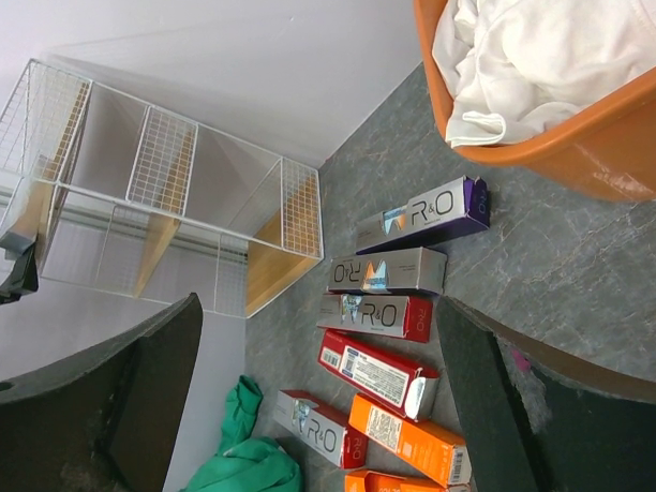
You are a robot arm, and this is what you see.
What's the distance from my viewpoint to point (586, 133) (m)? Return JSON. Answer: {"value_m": 0.218}
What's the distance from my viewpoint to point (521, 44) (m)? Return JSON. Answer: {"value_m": 0.260}
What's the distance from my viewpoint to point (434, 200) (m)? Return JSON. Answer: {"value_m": 0.472}
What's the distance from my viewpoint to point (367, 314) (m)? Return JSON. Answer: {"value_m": 0.522}
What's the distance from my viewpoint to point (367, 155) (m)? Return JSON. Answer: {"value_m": 0.689}
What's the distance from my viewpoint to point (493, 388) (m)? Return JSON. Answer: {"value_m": 0.102}
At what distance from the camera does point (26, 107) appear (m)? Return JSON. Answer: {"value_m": 0.566}
